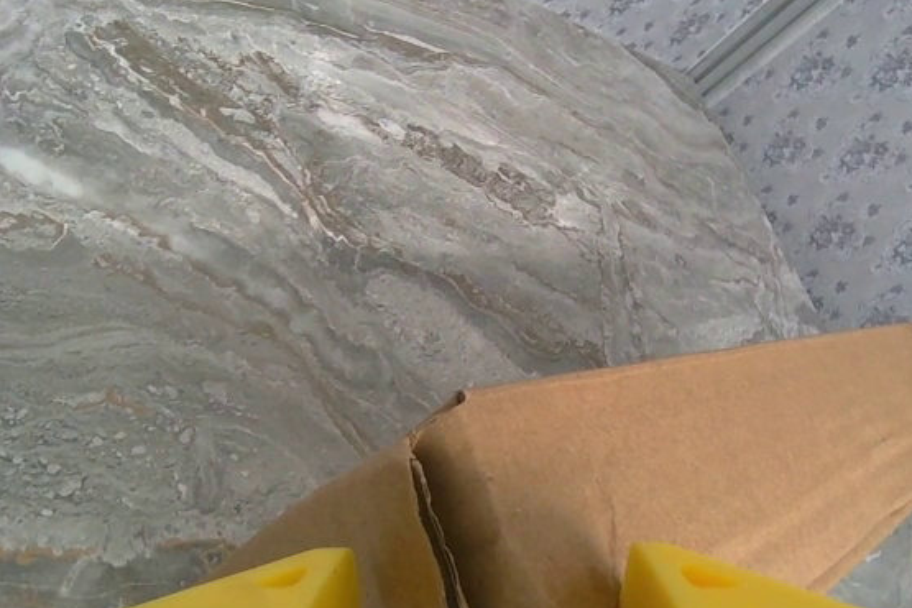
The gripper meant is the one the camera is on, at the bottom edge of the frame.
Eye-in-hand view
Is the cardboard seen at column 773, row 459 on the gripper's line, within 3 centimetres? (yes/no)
No.
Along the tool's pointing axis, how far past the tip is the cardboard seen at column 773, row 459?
4.8 centimetres.
